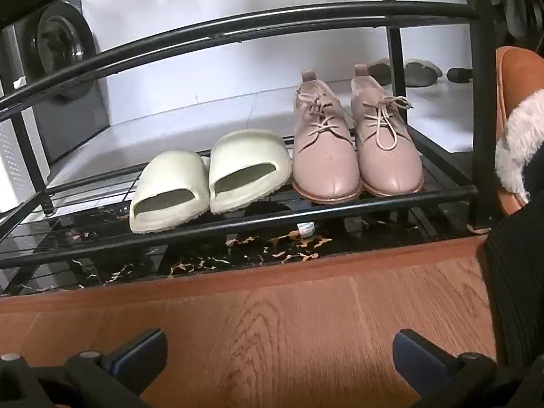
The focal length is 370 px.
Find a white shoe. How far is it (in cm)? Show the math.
Position in the image: (250, 160)
Edge pixels: (208, 177), (289, 156)
Size in pixels = sqrt((289 - 208)^2 + (177 - 156)^2) = 84 px
Actual size: about 10.1 cm
Distance = focal length * actual size / size in pixels = 370 * 10.1 / 84 = 44.5 cm
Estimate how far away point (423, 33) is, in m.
1.385
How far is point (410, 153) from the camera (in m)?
0.407
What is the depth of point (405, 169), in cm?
39.2
